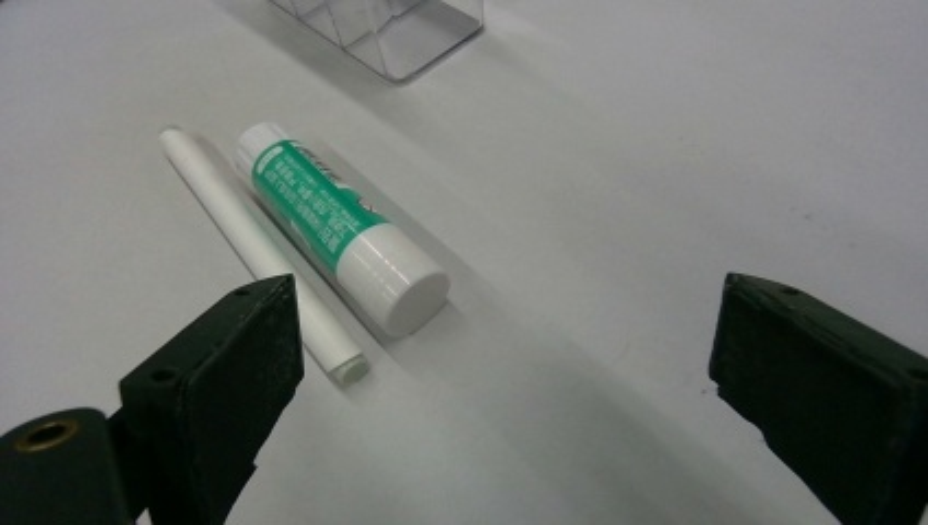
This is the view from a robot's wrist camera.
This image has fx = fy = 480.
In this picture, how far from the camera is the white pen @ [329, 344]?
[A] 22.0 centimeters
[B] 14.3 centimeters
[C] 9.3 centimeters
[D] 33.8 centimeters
B
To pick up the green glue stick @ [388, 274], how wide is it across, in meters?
0.023 meters
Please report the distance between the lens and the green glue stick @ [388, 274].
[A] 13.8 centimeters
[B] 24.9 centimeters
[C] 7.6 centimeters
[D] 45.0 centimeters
A
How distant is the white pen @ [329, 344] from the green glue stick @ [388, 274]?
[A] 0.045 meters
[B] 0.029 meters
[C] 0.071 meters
B
